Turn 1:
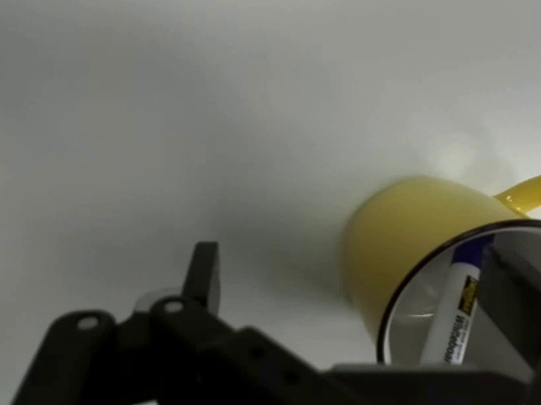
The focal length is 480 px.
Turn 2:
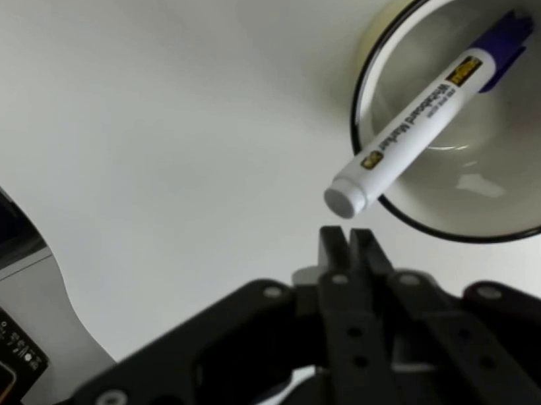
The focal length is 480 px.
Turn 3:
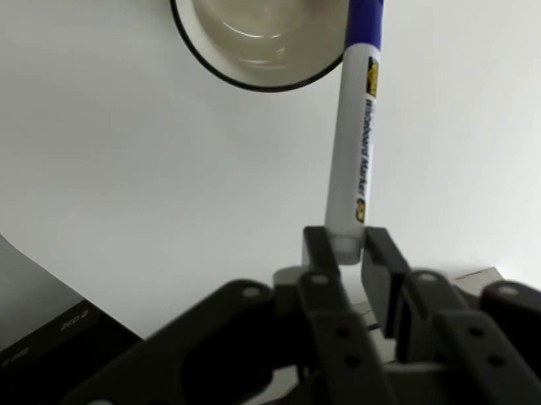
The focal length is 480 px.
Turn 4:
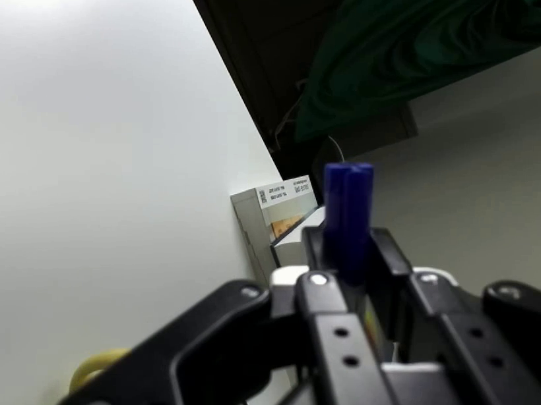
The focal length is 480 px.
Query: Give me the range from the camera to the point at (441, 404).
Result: 0.087 m
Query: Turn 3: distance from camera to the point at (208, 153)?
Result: 0.363 m
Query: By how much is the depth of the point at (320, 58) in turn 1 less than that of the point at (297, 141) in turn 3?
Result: 0.134 m
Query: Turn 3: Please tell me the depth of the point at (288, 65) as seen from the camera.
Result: 0.263 m
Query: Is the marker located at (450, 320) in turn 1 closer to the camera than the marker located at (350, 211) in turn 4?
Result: no
